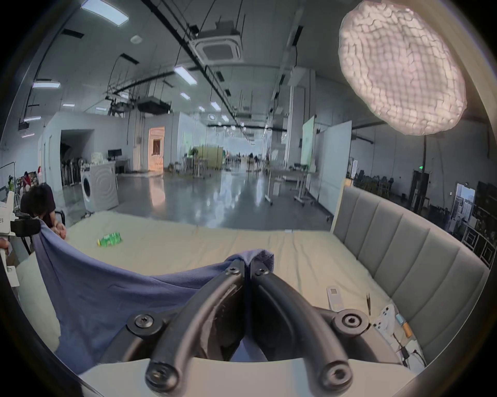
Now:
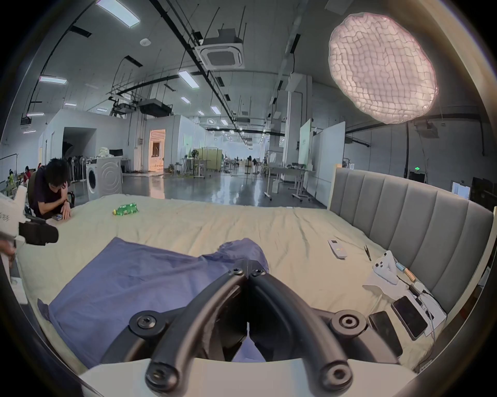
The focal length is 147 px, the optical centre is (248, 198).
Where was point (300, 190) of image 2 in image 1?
[302, 191]
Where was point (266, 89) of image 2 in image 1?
[268, 83]
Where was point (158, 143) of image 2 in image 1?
[158, 141]
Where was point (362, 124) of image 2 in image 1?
[368, 120]
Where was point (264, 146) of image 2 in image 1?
[266, 142]
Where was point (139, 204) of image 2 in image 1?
[124, 231]
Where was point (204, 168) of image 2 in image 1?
[204, 166]
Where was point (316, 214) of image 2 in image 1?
[318, 241]
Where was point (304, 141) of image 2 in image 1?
[306, 139]
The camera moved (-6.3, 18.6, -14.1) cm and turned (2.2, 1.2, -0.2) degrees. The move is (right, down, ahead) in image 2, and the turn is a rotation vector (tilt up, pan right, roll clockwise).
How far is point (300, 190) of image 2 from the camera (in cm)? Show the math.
Match in image 1: (302, 191)
Lens distortion: small
With the camera's turn undone = (302, 191) rotated by (-2.2, -1.2, 0.2) degrees = (298, 197)
Parallax in y = 197 - 190 = 7 px, too small to triangulate
Depth by eye ≈ 365.7 cm
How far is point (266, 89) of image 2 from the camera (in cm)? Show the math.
Match in image 1: (268, 83)
Lens distortion: too large to triangulate
Depth by eye ≈ 571.2 cm
